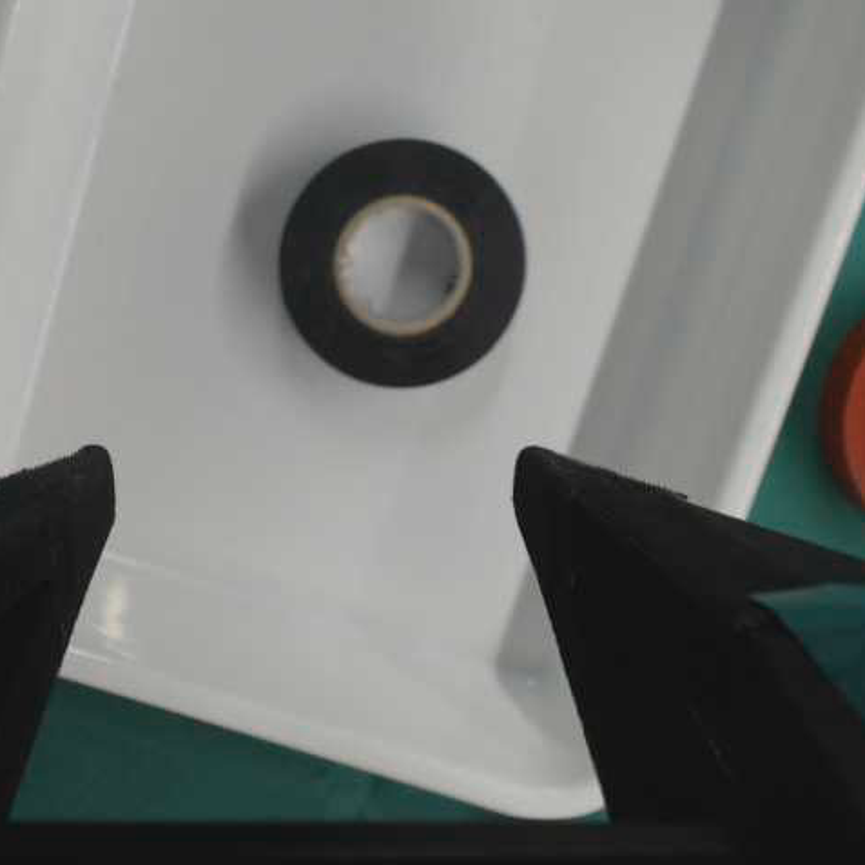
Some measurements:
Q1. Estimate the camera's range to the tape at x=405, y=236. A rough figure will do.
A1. 0.32 m

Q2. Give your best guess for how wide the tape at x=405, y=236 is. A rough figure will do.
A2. 0.07 m

